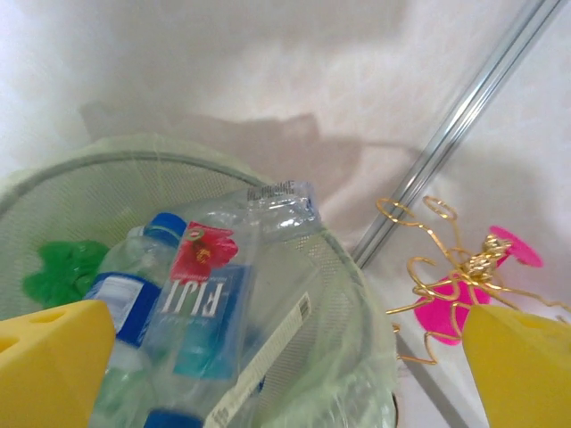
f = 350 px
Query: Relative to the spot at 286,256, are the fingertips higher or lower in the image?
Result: In the image, the fingertips appear lower than the spot at 286,256.
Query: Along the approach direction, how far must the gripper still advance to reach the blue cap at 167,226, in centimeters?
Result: Estimated 16.0 cm.
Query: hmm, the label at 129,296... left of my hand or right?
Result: Going by the photo, left.
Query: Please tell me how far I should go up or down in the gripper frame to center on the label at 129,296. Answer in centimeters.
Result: It's 7.8 cm down in the gripper's frame.
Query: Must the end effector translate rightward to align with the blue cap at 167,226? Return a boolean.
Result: false
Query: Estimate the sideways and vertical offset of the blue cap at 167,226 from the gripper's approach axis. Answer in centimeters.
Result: Shift 9.5 cm left and 7.0 cm down.
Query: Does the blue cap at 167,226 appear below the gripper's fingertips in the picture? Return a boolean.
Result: False.
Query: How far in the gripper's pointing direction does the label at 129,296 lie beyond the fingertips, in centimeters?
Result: 9.1 cm from the fingertips.
